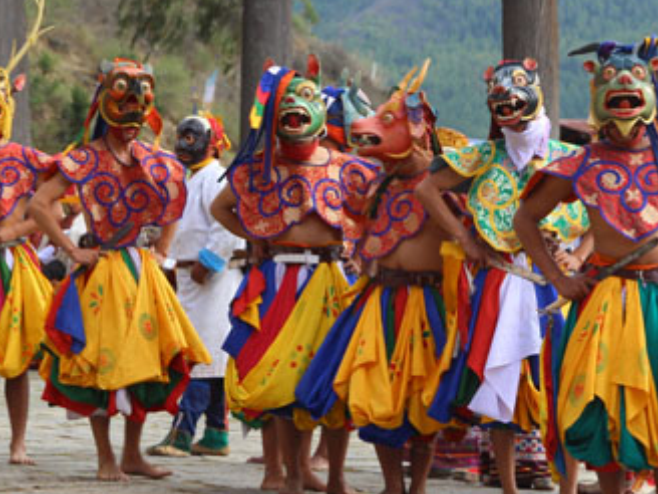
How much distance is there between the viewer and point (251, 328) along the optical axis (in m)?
8.45

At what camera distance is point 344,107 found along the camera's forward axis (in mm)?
8748

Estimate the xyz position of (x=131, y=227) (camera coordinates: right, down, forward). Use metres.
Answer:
(-0.93, -0.09, 8.80)

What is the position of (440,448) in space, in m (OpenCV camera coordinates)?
(0.61, 1.10, 10.03)

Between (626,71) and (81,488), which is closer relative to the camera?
(626,71)

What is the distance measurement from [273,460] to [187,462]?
1.59 m

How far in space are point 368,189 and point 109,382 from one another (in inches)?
59.6

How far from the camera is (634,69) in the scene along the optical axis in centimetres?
689

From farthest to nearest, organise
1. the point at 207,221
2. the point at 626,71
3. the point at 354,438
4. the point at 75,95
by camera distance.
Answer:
the point at 75,95 > the point at 354,438 > the point at 207,221 > the point at 626,71

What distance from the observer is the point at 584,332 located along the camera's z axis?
6.82m

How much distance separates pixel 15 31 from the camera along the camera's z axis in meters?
15.9

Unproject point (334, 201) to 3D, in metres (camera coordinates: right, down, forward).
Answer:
(0.02, -0.21, 8.43)

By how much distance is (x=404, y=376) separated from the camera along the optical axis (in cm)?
776

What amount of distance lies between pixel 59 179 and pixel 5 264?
2.39 ft

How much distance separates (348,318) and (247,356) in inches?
24.3

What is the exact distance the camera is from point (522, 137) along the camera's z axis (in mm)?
7650

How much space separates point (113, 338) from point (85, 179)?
2.50 feet

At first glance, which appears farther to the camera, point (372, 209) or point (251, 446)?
point (251, 446)

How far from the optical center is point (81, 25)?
1903 inches

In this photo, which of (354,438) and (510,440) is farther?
(354,438)

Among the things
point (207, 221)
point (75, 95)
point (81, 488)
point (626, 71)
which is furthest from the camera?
point (75, 95)

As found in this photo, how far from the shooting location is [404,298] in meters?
7.91

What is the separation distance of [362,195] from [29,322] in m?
1.97
